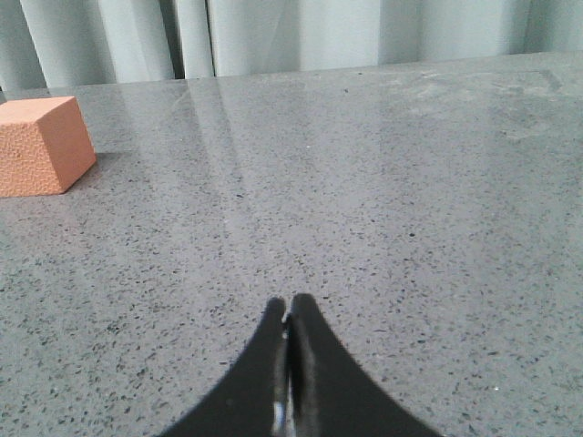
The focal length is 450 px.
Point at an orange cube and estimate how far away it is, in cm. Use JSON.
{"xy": [47, 152], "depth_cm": 33.4}
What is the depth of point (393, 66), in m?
0.607
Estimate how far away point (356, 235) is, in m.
0.269
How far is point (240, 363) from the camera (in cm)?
8.1
